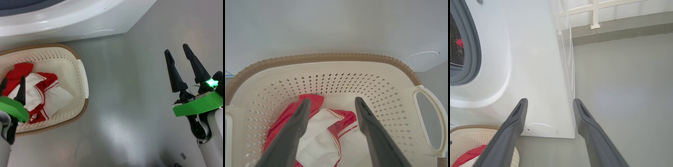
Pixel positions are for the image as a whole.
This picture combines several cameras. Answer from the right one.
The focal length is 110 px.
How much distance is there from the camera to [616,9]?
2.737ft

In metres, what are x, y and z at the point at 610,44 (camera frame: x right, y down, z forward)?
(0.320, -0.264, 0.794)

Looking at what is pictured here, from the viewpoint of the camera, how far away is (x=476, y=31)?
166 millimetres

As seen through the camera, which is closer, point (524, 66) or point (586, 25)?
point (524, 66)

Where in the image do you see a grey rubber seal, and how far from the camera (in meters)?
(473, 46), 0.180 meters

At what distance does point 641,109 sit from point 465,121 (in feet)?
2.091

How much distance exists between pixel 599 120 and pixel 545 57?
357mm

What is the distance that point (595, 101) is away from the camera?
498 mm

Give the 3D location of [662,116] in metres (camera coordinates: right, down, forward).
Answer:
(0.338, 0.111, 0.412)

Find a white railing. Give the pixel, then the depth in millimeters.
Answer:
[595,14], 787 millimeters

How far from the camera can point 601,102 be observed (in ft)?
1.609

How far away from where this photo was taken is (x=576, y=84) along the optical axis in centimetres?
58.9

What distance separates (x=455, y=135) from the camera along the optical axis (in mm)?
348

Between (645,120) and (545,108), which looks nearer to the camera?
(545,108)

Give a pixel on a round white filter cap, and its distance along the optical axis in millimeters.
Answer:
[540, 130], 356 millimeters

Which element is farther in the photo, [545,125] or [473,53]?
[545,125]

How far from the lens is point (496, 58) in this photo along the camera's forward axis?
0.644 ft

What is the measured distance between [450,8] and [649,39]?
0.944m

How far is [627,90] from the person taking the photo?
0.513 metres

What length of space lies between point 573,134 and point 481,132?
30.7cm
